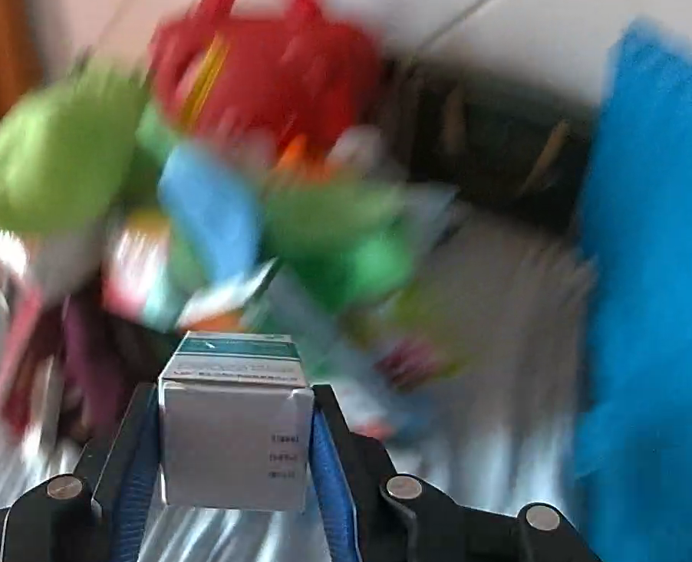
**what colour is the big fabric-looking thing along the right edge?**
It's bright blue.

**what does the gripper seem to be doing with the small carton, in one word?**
Holding

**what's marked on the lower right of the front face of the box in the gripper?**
Small lines of dark print

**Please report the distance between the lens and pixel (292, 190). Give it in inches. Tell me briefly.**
Estimated at 9.9 in.

